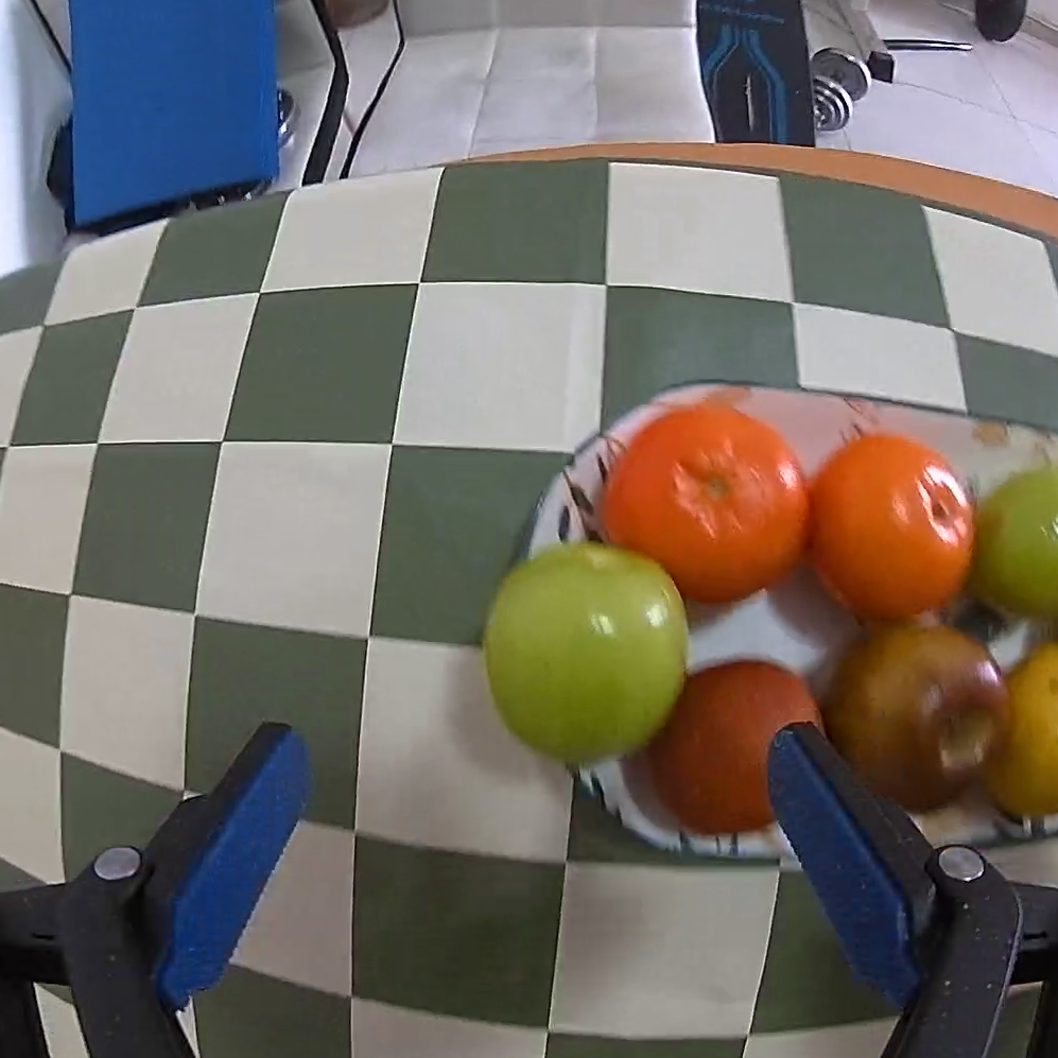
**Question:** Need depth of the orange located at (709, 490) from the camera.
A. 17.9 cm
B. 30.1 cm
**Answer:** A

**Question:** Does a 3 cm opening suffice to grasp the green apple located at (585, 639) across its width?
A. No
B. Yes
**Answer:** A

**Question:** Please give distance of the orange located at (709, 490) from the green apple located at (585, 639).
A. 5.7 cm
B. 25.5 cm
C. 12.1 cm
**Answer:** A

